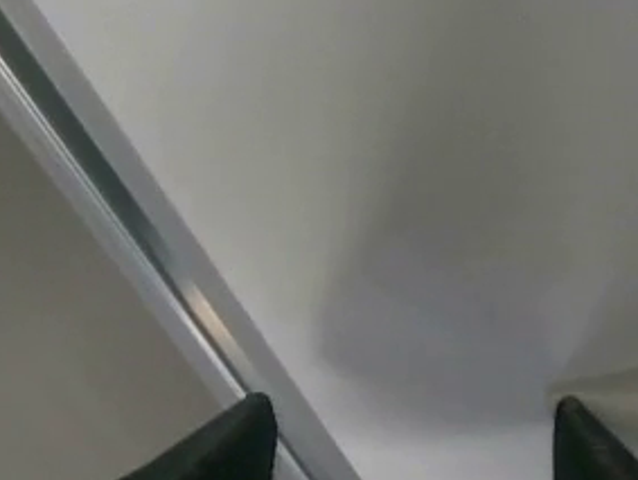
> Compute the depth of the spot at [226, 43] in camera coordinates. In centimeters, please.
13.3 cm.
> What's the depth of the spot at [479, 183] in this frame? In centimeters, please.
The depth is 12.6 cm.
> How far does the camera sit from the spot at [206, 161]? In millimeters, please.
146 mm or so.
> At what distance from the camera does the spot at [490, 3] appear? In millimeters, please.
111 mm, roughly.
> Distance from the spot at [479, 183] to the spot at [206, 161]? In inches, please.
Approximately 1.8 in.
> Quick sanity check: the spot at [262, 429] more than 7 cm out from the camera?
yes
